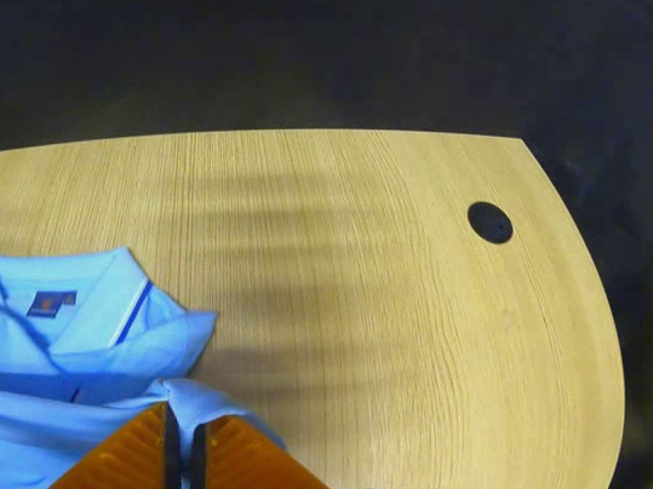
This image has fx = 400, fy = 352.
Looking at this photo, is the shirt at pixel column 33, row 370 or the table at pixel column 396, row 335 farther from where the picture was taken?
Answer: the table
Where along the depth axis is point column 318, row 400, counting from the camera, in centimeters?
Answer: 26.1 centimeters
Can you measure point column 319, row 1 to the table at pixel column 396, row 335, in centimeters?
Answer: 30.2 centimeters
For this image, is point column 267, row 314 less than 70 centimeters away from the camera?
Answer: yes
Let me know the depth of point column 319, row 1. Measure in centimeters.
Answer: 25.5 centimeters
